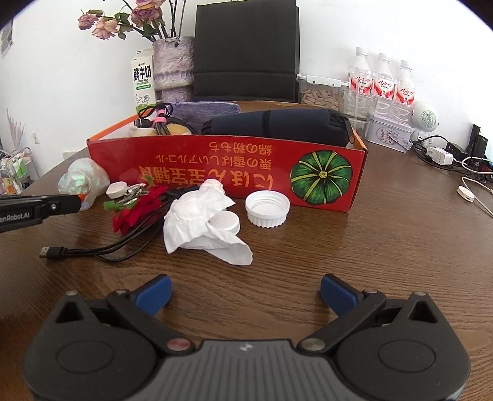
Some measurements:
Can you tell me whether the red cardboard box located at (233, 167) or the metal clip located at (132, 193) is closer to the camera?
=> The metal clip.
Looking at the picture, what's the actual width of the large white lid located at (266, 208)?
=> Roughly 1.6 inches.
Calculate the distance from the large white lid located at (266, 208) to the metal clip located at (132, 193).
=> Roughly 4.9 inches.
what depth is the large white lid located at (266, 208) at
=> Roughly 8.2 inches.
